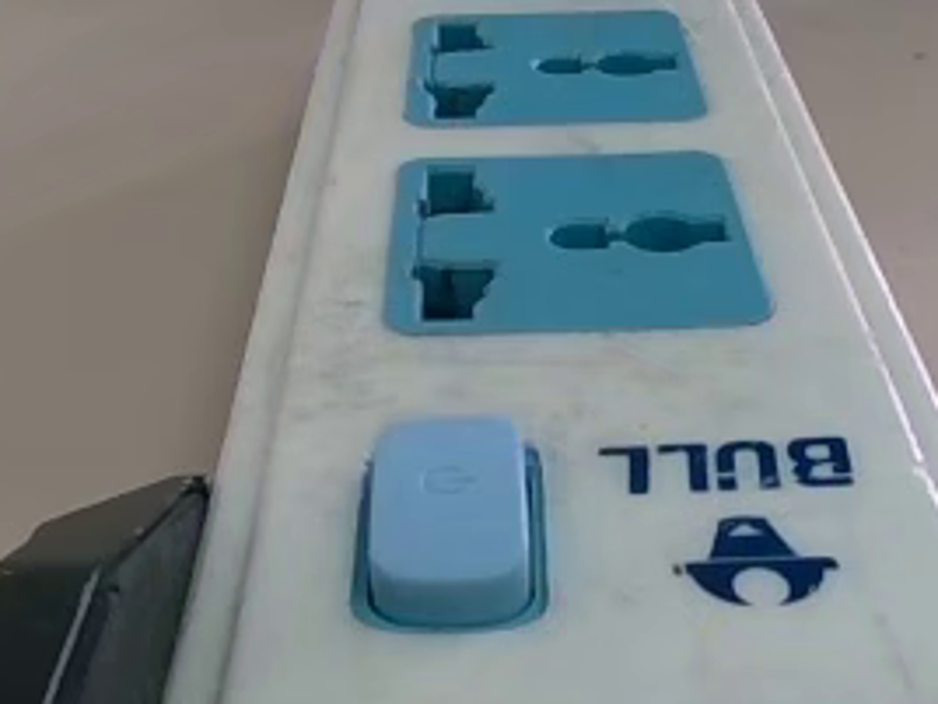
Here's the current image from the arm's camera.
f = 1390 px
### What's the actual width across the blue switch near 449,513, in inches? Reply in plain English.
The width across the blue switch near 449,513 works out to 0.5 in.

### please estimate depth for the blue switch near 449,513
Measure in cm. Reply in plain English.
Relative to the camera, the blue switch near 449,513 sits at a depth of 9.2 cm.

